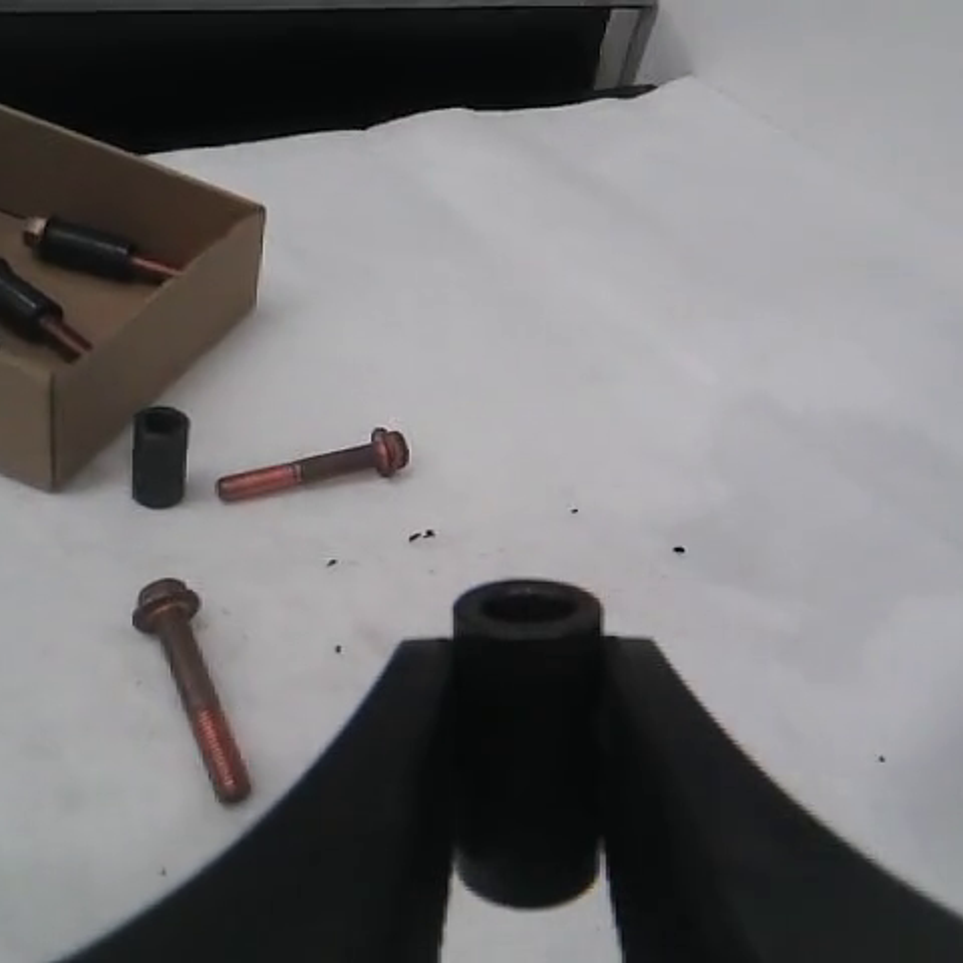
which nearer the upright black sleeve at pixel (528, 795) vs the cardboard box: The upright black sleeve
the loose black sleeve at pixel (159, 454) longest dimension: 3.6 centimeters
